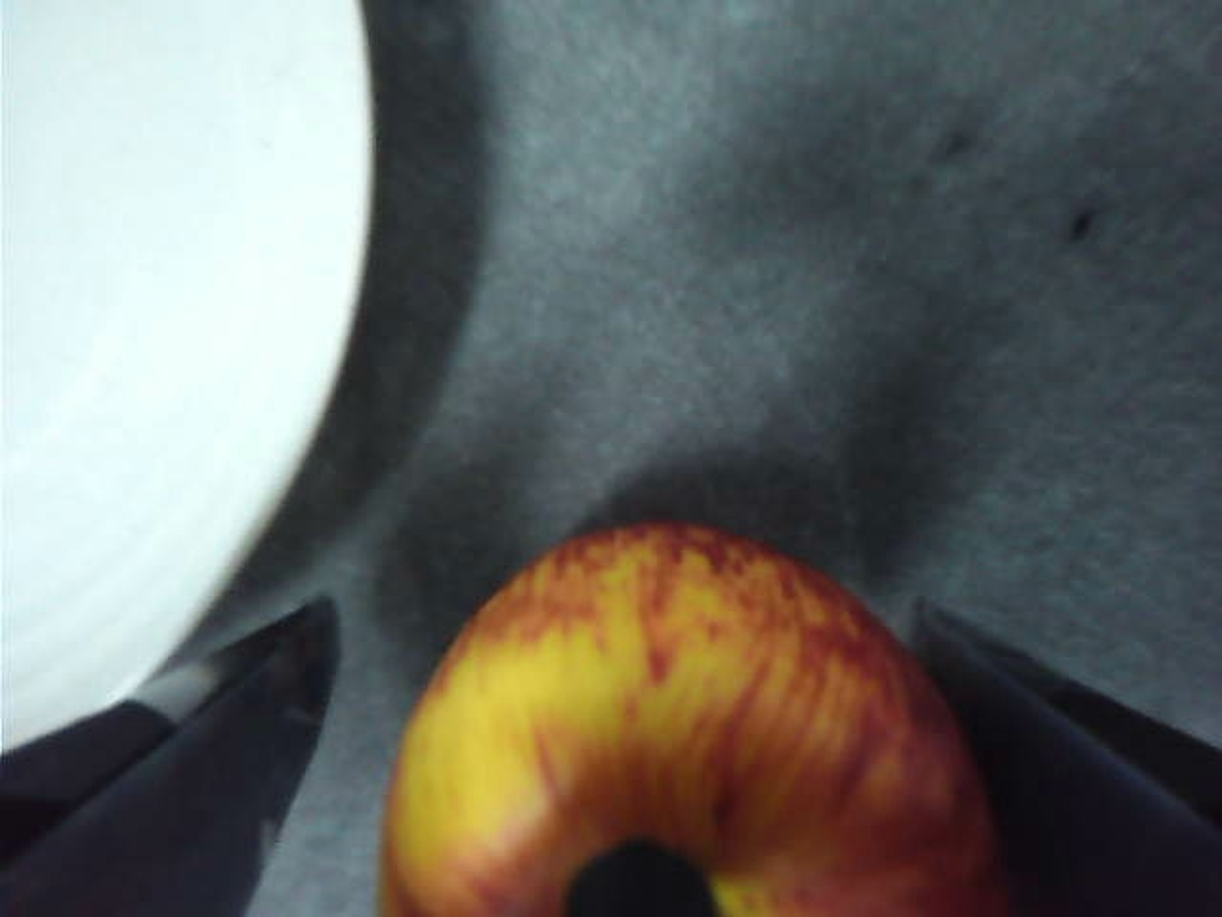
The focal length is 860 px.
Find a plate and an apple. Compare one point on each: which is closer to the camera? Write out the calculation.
Plate: pixel (188, 142), depth ≈ 12.8 cm
Apple: pixel (673, 686), depth ≈ 8.0 cm
Depths: 8.0 < 12.8
Closer to the camera: apple
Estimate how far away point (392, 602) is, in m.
0.142
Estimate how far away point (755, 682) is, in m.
0.080
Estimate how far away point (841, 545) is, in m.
0.144
